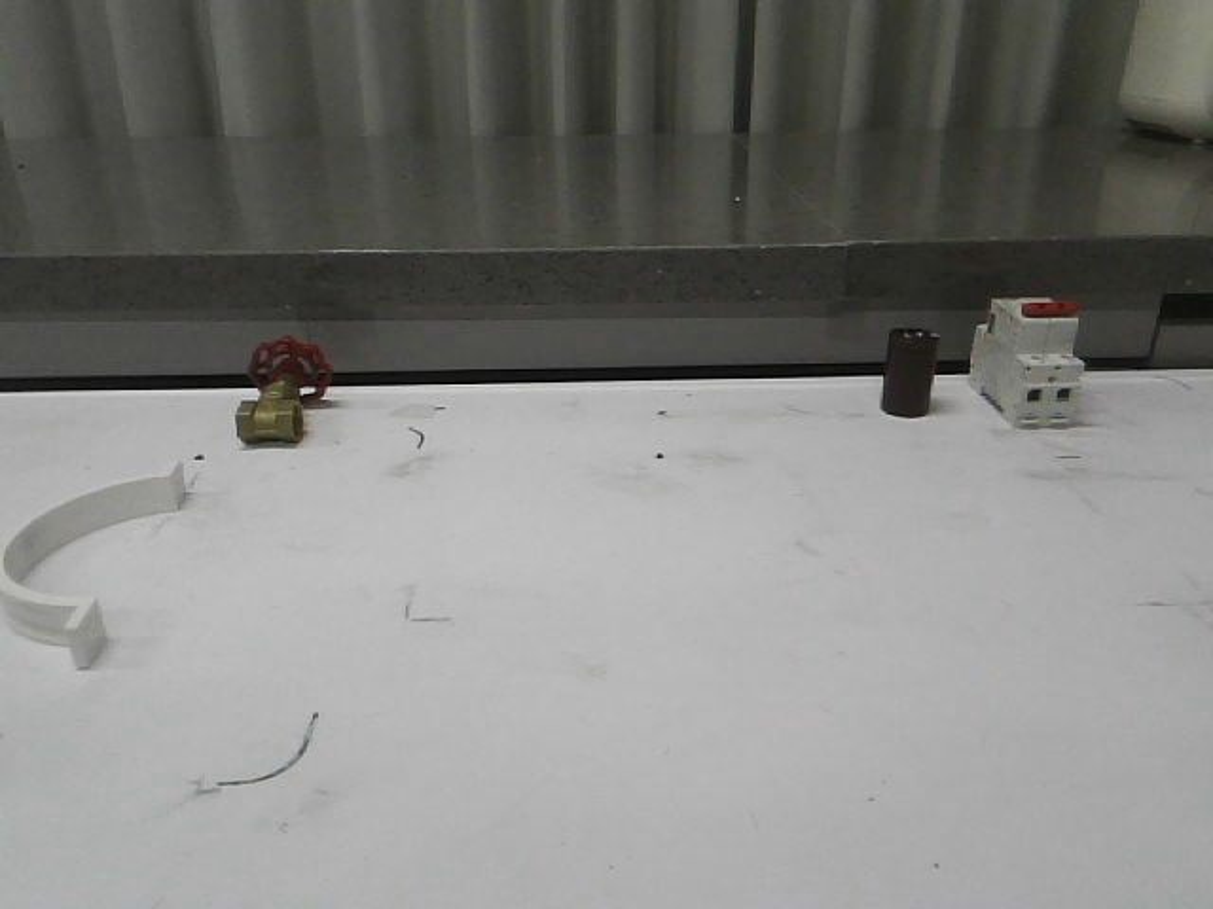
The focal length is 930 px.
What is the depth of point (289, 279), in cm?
62.3
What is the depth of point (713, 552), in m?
0.45
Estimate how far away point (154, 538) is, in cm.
47.1
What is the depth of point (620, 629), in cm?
39.7
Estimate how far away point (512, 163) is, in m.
1.24
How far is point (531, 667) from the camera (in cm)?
37.4
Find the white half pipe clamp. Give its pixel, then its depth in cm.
(80, 627), 37.1 cm
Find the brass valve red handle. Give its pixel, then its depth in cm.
(285, 366), 60.0 cm
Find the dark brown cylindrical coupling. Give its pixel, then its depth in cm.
(908, 374), 57.7 cm
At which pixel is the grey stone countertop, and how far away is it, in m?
(95, 226), 1.289 m
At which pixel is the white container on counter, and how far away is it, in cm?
(1168, 72), 101.2 cm
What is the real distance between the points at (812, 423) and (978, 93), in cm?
91.5
